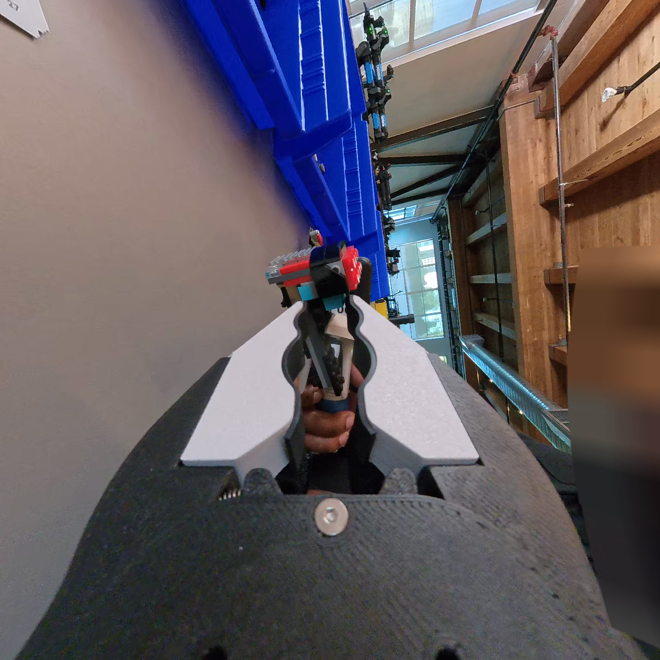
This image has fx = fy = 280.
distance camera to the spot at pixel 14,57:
0.107 meters
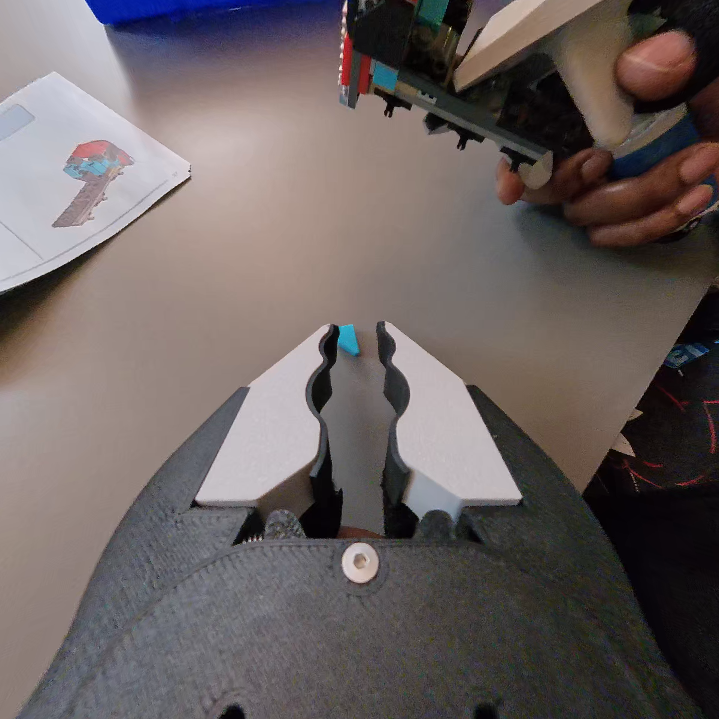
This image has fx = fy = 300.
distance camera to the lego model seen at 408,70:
0.103 meters
